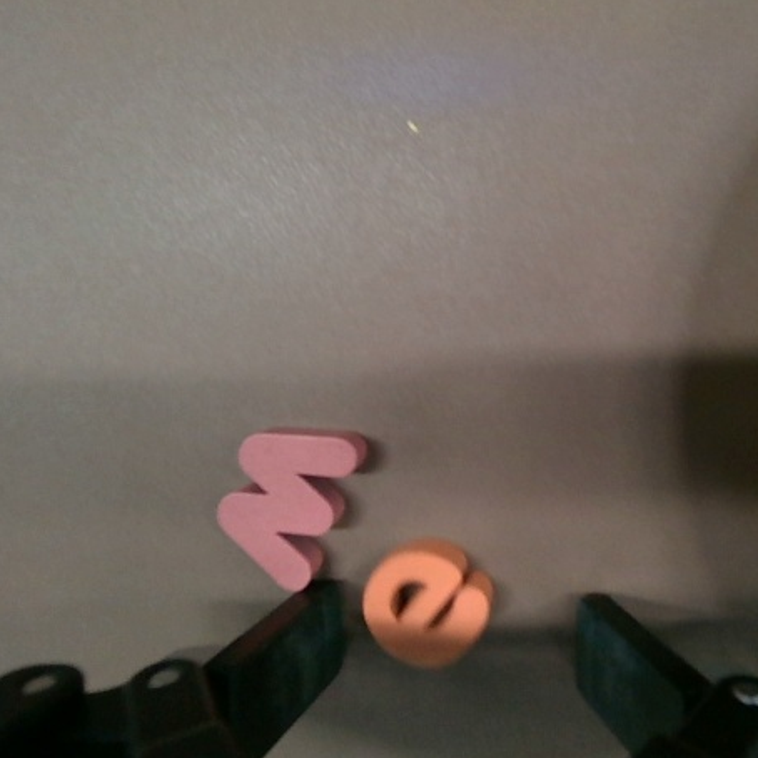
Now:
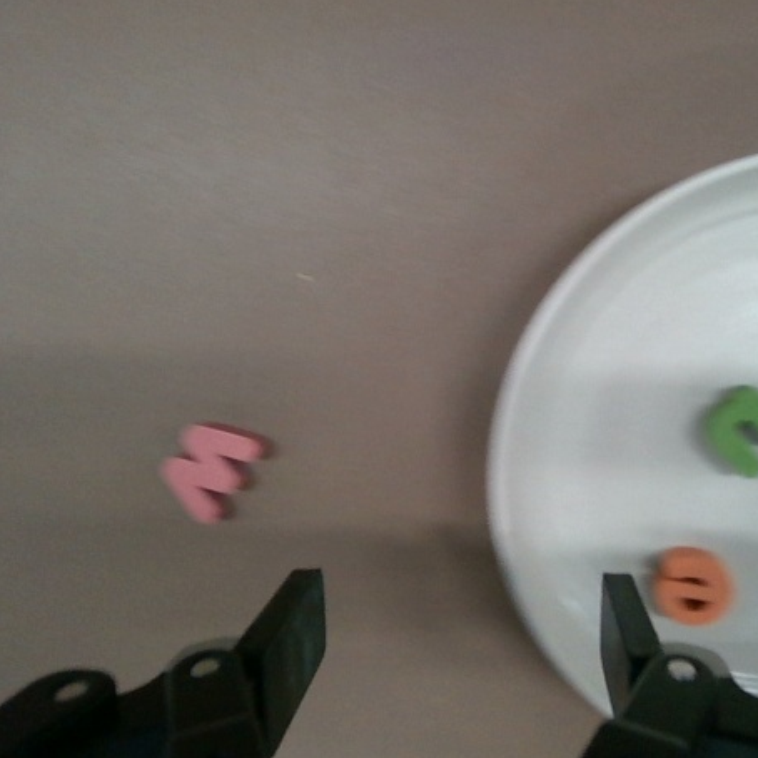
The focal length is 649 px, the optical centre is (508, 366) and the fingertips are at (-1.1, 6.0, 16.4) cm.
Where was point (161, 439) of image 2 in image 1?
[213, 467]
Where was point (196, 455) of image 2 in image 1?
[266, 482]
